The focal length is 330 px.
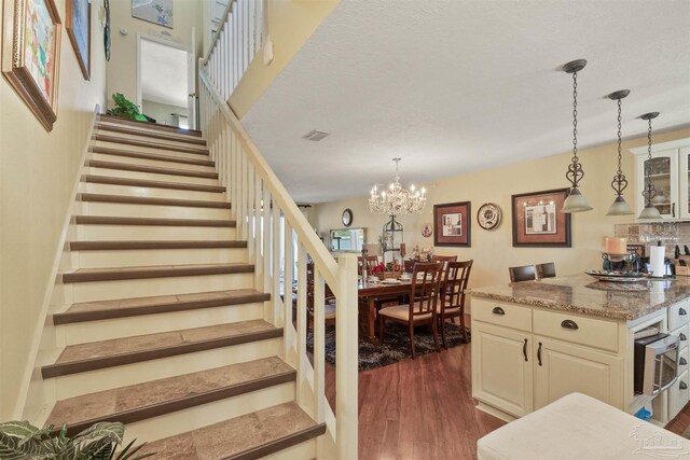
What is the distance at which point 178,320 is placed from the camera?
182 centimetres

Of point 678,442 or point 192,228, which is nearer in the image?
point 678,442

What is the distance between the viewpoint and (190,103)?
5.16 metres

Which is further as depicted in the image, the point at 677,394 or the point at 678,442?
the point at 677,394

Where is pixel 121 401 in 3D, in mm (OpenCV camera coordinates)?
(-923, 707, 1344)

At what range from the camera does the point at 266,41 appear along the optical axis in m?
2.13

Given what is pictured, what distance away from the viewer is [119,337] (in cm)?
167

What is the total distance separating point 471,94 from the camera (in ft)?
7.31

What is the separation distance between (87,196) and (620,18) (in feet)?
10.6

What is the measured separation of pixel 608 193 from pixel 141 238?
14.6 feet

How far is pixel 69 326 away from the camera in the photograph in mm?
1558

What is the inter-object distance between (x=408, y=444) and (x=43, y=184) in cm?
224

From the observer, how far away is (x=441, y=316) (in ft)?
11.7

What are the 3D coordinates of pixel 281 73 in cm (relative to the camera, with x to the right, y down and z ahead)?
(-38, -95, 198)

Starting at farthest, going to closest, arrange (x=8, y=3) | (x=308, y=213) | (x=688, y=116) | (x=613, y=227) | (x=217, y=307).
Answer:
(x=308, y=213), (x=613, y=227), (x=688, y=116), (x=217, y=307), (x=8, y=3)

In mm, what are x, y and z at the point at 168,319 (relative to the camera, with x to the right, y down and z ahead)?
(-971, 493, 1795)

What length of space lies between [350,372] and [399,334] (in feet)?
9.33

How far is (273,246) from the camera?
2066 mm

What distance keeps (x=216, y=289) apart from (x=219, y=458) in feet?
3.60

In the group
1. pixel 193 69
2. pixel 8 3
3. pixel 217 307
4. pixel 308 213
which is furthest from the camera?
pixel 308 213

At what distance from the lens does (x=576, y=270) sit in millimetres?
3744

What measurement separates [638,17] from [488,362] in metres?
2.06
